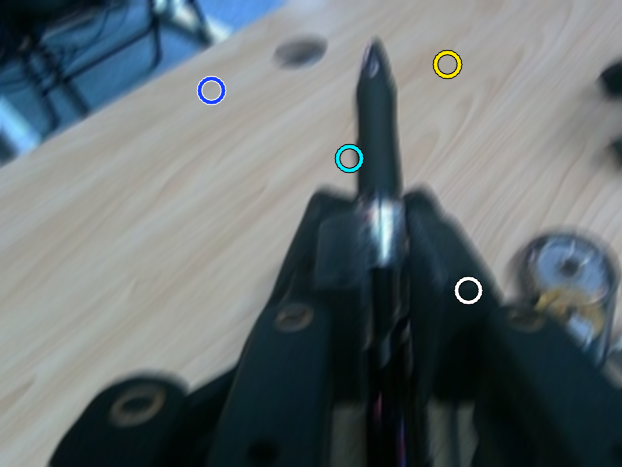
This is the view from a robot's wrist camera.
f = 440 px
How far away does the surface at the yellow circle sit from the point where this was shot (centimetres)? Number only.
37.5

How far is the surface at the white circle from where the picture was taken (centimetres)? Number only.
7.4

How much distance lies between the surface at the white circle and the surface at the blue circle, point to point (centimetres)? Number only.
37.0

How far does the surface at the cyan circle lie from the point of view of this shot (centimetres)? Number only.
32.0

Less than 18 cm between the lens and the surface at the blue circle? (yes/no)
No.

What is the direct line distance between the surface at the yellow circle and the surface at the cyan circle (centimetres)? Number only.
14.0

